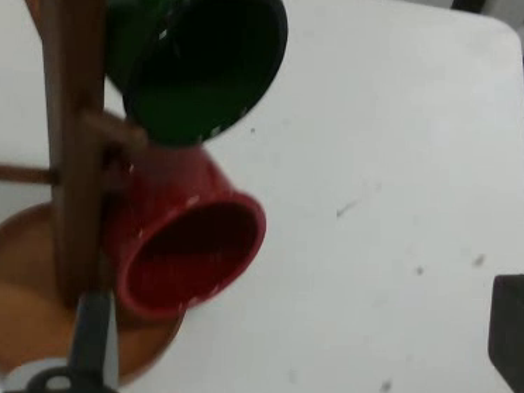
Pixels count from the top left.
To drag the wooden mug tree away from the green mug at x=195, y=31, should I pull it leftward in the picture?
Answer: Yes.
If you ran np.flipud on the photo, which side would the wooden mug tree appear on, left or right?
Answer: Left.
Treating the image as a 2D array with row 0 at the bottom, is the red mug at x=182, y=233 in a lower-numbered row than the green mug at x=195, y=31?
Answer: Yes.
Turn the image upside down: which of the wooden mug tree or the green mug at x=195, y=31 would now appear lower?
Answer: The green mug.
